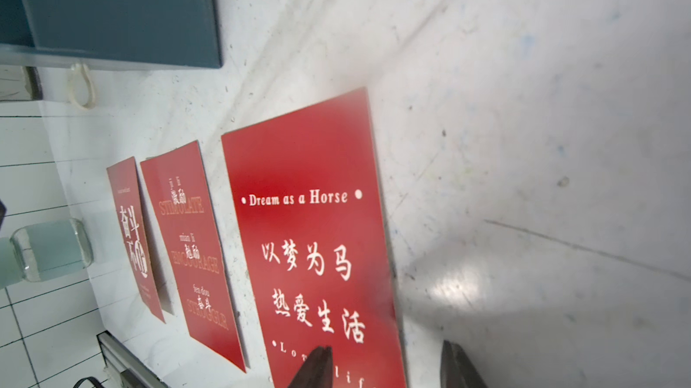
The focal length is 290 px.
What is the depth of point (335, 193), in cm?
11.2
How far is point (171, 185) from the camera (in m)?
0.208
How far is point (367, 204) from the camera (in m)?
0.103
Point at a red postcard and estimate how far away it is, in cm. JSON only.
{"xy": [173, 171], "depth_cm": 20.0}
